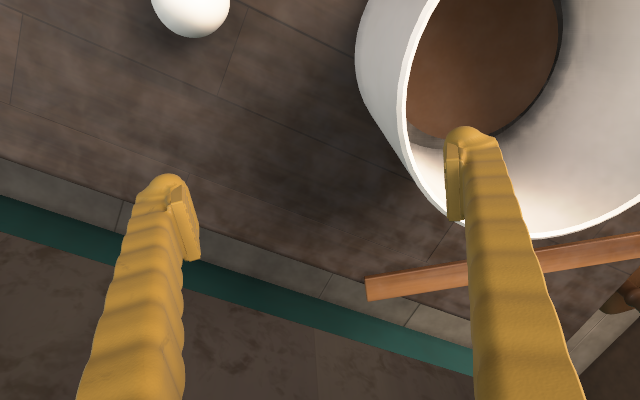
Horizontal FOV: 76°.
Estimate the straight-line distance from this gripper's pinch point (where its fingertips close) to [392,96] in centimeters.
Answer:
16.4

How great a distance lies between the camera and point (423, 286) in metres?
0.754

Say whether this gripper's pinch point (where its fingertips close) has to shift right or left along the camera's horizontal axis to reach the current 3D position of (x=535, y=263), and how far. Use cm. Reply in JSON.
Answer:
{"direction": "right", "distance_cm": 5.8}

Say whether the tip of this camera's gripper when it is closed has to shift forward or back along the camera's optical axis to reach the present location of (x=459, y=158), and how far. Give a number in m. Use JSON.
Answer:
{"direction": "back", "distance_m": 0.045}

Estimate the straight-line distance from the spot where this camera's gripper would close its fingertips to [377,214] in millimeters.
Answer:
471

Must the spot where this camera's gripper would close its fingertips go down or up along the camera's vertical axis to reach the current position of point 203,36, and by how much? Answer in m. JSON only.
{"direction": "up", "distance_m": 0.193}

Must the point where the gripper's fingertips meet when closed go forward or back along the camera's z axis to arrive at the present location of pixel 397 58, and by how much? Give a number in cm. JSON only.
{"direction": "forward", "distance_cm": 11.2}

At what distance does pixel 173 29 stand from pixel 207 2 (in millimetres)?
57

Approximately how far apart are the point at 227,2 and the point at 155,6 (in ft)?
0.270

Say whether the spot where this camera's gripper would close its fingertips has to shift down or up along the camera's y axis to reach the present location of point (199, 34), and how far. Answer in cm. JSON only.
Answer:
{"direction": "up", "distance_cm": 19.0}

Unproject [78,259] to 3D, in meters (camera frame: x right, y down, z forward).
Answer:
(-0.445, 0.110, 0.751)

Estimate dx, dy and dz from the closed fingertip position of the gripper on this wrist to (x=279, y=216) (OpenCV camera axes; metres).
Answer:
(-0.066, 0.037, 0.450)

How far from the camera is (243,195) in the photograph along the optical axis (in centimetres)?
66.2

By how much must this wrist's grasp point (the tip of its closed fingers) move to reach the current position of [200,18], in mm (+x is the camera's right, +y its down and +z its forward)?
(-135, -199, 234)

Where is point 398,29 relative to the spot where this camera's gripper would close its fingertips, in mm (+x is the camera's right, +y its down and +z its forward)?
(71, -141, 127)

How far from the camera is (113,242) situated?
1573 mm

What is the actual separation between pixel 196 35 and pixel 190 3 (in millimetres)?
44

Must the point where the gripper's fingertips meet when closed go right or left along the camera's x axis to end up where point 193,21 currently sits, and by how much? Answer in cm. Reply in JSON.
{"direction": "left", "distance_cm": 14.3}

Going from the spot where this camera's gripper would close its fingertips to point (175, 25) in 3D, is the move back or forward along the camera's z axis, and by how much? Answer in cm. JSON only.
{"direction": "forward", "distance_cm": 24.3}

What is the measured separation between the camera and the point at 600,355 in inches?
83.49
